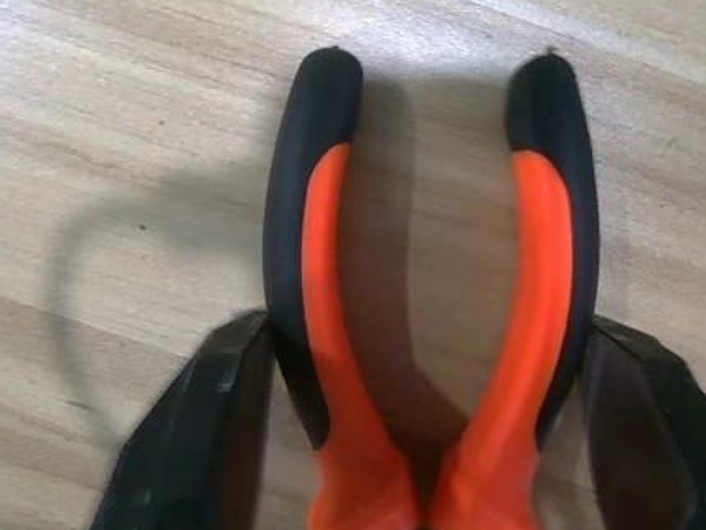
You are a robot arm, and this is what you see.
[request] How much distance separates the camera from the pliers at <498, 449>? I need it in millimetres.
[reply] About 107 millimetres.
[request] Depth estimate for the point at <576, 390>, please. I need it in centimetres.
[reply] About 12.4 centimetres.
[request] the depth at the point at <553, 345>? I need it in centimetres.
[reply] About 10.8 centimetres.
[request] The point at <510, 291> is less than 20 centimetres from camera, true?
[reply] Yes.
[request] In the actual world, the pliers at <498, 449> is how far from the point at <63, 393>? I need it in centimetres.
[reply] About 8.7 centimetres.
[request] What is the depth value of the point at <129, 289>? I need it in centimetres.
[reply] About 12.9 centimetres.
